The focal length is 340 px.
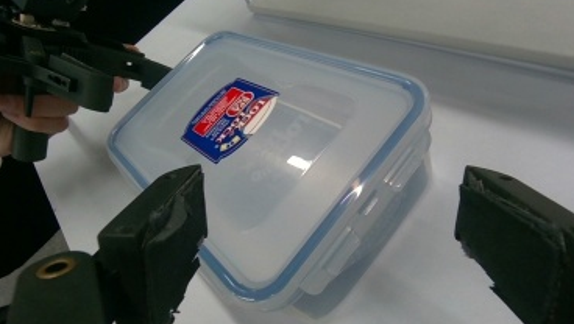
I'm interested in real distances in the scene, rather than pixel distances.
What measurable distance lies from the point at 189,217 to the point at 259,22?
352mm

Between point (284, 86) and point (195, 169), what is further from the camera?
point (284, 86)

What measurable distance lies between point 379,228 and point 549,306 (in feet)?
0.433

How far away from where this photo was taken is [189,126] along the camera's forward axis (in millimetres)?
203

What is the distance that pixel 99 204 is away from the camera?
31.9 cm

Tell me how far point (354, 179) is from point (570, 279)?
0.262 ft

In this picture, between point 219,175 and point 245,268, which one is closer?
point 245,268

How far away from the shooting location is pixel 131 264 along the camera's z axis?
6.4cm

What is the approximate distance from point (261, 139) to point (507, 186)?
4.46 inches

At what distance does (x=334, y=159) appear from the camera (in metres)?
0.144

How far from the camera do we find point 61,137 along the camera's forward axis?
425 millimetres

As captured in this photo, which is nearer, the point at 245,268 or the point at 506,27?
the point at 245,268

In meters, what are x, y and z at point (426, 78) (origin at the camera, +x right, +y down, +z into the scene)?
(0.100, -0.060, 0.239)

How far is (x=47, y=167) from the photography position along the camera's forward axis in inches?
15.62

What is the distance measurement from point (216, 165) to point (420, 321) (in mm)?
126

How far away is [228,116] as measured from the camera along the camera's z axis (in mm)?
191

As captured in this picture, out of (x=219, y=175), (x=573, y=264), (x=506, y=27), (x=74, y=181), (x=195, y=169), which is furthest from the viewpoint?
(x=74, y=181)

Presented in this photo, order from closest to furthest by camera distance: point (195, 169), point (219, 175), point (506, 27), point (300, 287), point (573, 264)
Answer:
point (573, 264)
point (195, 169)
point (300, 287)
point (219, 175)
point (506, 27)

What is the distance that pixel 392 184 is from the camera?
0.138m

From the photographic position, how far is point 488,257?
81 millimetres

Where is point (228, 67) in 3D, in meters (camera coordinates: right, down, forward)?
(-0.038, -0.061, 0.222)

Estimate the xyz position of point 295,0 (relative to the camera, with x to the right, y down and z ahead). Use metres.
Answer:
(0.009, -0.169, 0.355)

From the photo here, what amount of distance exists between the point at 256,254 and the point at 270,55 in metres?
0.126
